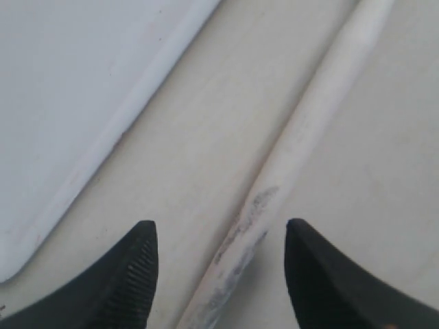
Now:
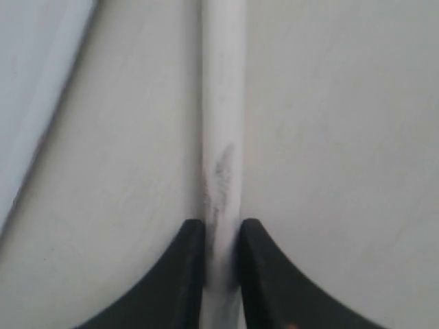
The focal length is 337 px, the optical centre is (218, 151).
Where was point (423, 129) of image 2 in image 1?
out of view
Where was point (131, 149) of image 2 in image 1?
[200, 154]
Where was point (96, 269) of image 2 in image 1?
hidden
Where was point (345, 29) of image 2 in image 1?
[409, 86]
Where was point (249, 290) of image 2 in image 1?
on the gripper
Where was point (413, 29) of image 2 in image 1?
out of view
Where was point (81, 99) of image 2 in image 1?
[167, 104]
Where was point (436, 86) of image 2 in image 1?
out of view
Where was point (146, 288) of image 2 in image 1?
on the gripper
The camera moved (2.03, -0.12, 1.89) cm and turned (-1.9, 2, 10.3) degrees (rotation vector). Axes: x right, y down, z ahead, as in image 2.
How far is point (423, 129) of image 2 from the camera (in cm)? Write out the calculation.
In image 1: out of view, so can't triangulate
Depth by eye: about 11.5 cm
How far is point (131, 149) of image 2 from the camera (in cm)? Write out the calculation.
In image 1: (200, 154)
Lens distortion: small
Without the rotation = (200, 154) rotated by (1.9, -2, -10.3) degrees = (188, 147)
Shift in x = 188 - 131 = 57 px
Pixels from centre = 188 - 218 = -30 px
Depth = (focal length * move right - pixels from centre * move ahead) / shift = (337 * 2.03 - (-30) * 1.89) / 57 = (684.11 - (-56.7)) / 57 = 740.81 / 57 = 13.0 cm
